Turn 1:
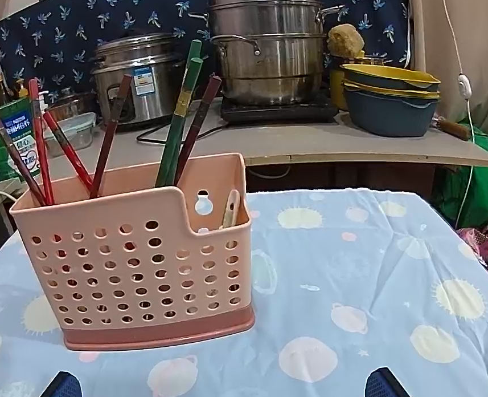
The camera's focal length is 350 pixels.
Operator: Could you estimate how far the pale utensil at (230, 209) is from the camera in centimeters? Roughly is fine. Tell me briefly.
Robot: About 31 centimetres from the camera.
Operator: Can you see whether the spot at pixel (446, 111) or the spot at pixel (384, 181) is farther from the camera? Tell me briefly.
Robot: The spot at pixel (446, 111).
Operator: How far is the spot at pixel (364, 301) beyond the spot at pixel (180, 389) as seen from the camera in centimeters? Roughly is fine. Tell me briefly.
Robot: The gap is 8 centimetres.
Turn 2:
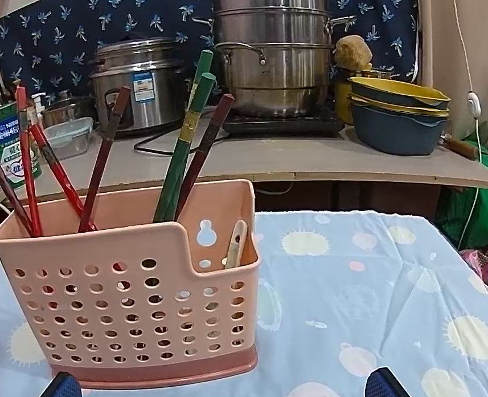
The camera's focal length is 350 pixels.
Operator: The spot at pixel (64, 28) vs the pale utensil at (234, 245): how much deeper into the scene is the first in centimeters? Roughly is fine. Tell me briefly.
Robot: It's 72 centimetres deeper.
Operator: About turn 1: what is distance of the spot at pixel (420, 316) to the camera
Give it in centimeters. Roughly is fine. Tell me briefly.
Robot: I'd say 30 centimetres.
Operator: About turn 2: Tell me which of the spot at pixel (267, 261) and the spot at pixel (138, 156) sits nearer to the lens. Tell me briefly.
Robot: Should be the spot at pixel (267, 261).
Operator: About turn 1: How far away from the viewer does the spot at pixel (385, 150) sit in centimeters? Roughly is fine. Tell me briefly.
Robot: That's 67 centimetres.
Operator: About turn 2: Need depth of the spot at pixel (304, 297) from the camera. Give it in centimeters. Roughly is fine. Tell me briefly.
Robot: The spot at pixel (304, 297) sits about 35 centimetres away.
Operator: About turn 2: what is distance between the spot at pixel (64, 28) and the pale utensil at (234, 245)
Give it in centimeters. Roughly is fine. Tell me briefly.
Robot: Straight line: 113 centimetres.
